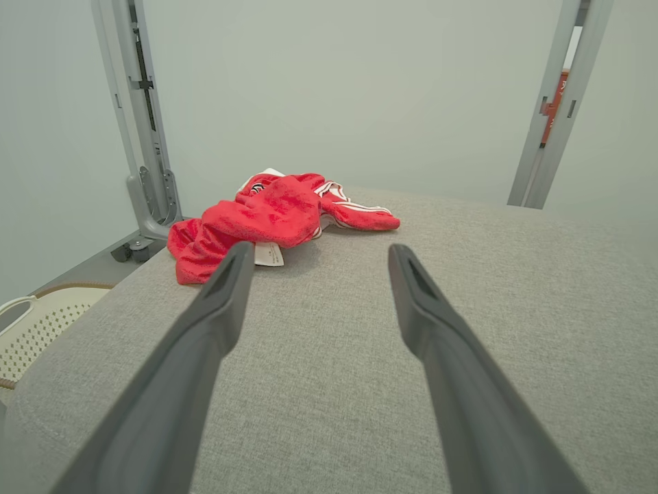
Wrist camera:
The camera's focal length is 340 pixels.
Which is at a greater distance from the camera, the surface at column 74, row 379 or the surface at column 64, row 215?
The surface at column 64, row 215.
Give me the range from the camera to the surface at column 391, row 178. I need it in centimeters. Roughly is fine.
86 cm.
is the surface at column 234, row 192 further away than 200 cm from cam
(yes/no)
No.
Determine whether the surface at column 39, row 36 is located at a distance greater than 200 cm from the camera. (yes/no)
No.
